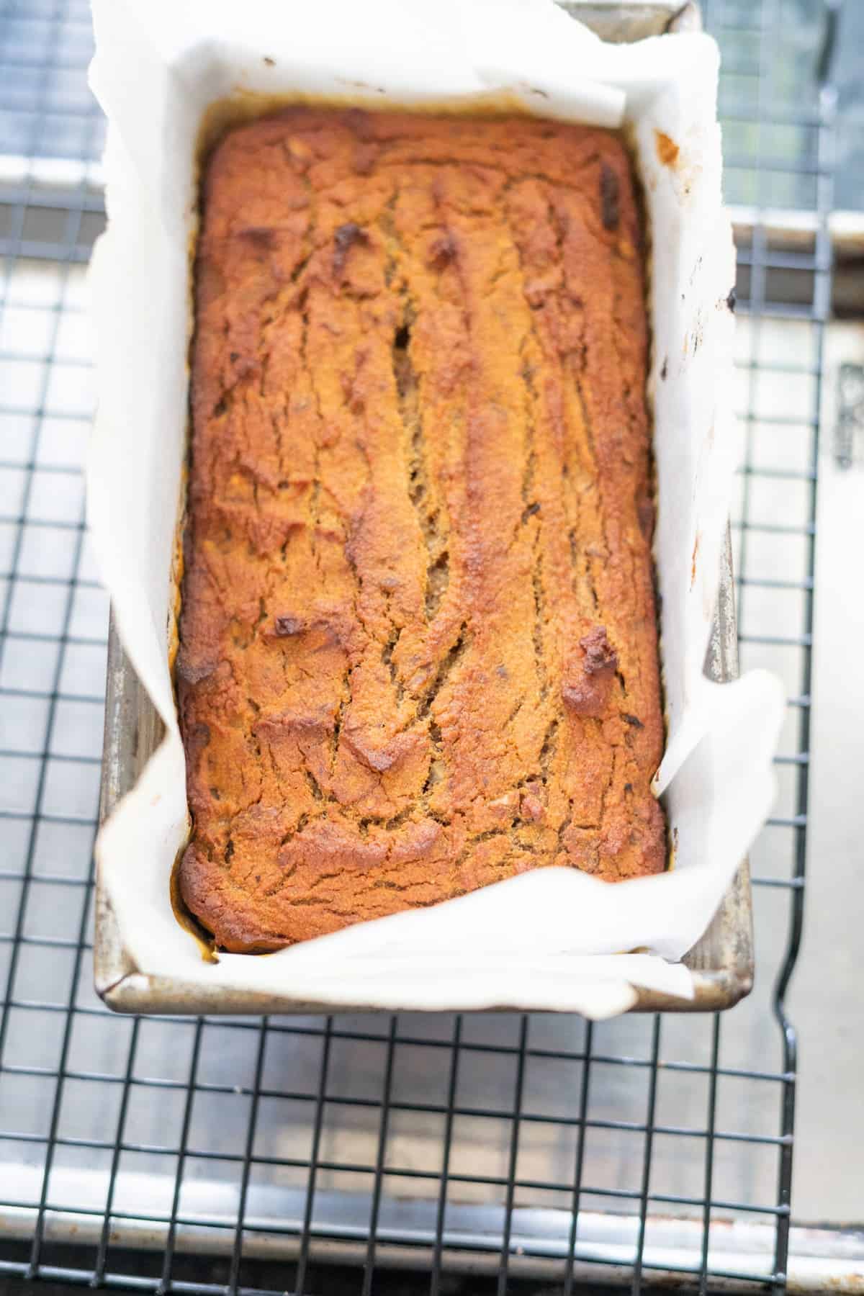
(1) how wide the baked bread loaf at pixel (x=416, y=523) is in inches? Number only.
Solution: 4.3
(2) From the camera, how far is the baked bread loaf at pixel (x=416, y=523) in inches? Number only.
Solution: 17.5
